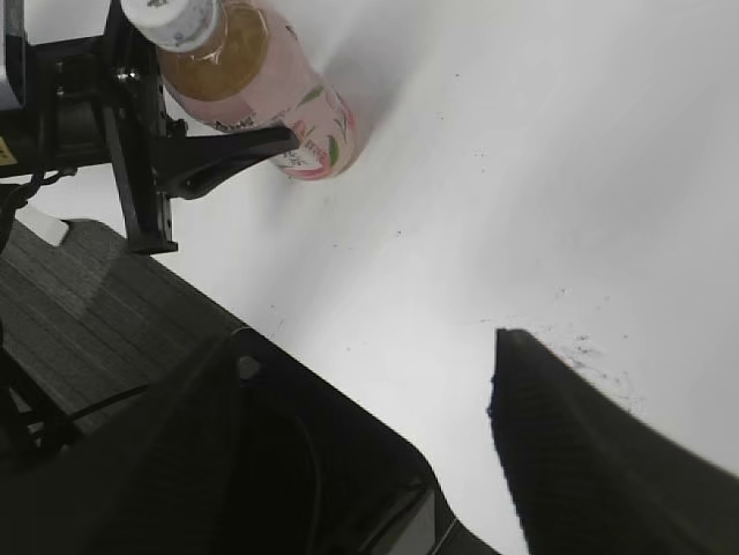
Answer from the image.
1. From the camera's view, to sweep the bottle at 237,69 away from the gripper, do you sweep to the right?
No.
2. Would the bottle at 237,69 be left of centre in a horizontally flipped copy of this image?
No.
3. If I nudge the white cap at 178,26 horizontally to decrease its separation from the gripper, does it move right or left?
Right.
